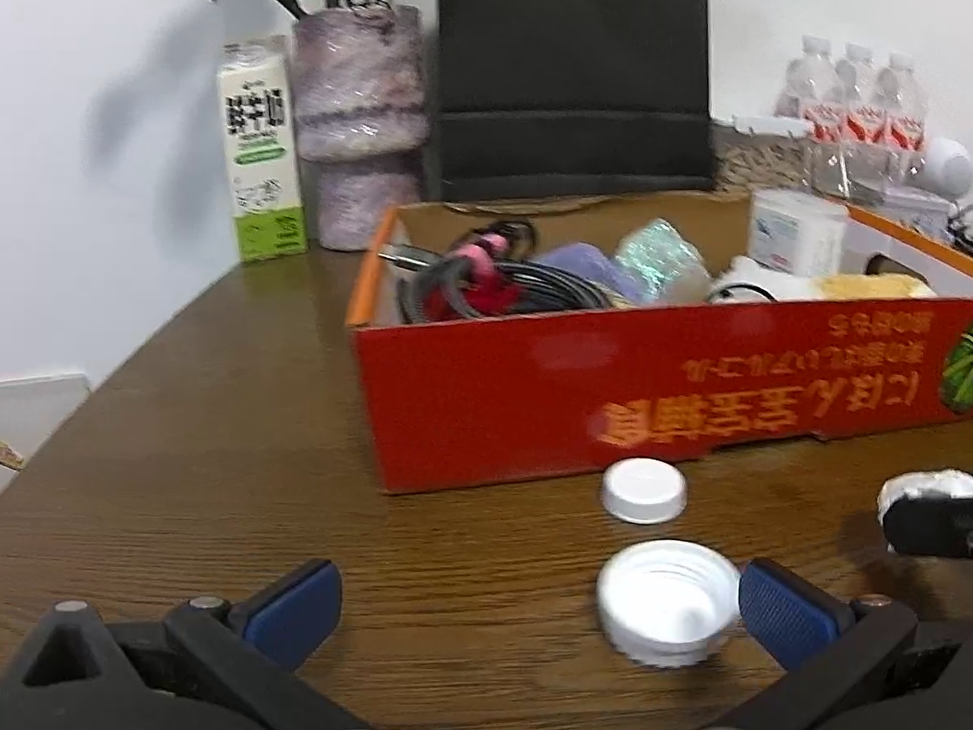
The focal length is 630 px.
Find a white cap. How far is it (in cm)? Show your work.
Position in the image: (641, 490)
Opposite edges: (601, 491), (686, 491)
Size in pixels = 686 − 601 = 85 px
Actual size ≈ 3.1 cm
Distance = focal length × actual size / size in pixels = 630 × 3.1 / 85 = 23.0 cm
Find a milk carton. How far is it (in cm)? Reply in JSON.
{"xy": [255, 89], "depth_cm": 51.0}
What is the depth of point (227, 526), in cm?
22.7
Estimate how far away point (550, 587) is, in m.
0.199
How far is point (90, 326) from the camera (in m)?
0.713
